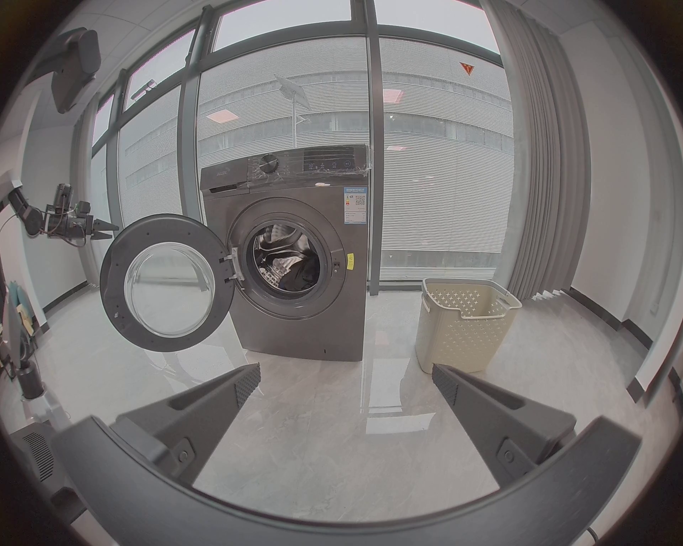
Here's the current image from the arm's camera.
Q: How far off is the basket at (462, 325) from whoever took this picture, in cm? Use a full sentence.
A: Seen from the camera, the basket at (462, 325) lies at a depth of 56.2 centimetres.
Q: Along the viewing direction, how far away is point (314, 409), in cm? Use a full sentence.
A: In this image, the depth of point (314, 409) is roughly 57.3 centimetres.
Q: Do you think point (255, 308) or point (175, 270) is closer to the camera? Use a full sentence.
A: In the depth comparison of point (255, 308) and point (175, 270), the closer one is point (175, 270).
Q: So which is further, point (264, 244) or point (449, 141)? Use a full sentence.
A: As for point (264, 244) and point (449, 141), the farther away is point (449, 141).
